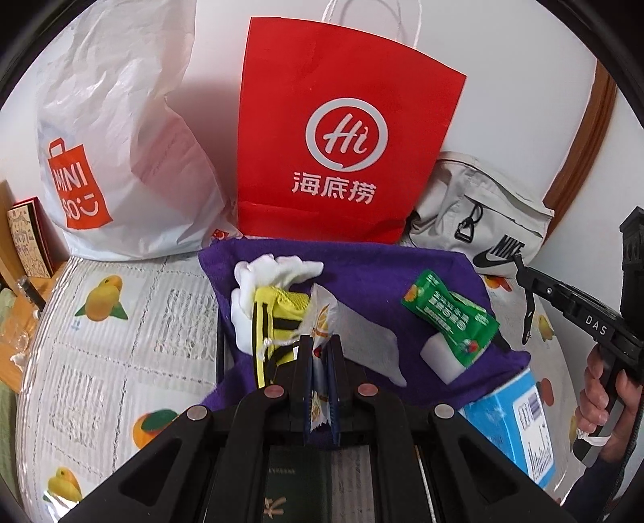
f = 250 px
Relative to the camera, the spot at pixel <443, 105> sits at a depth of 190 millimetres.
The spot at pixel <482, 223> lies at roughly 309 millimetres from the camera.
The spot at pixel <399, 332> and the spot at pixel <362, 214> are 151 millimetres apart.
Of the spot at pixel <420, 362> and the spot at pixel <362, 214>, the one nearer the lens is the spot at pixel <420, 362>.
Comparing the spot at pixel <294, 302> and the spot at pixel <490, 205>, the smaller distance from the camera belongs to the spot at pixel <294, 302>.
The camera is separated from the spot at pixel <399, 332> by 268 millimetres.
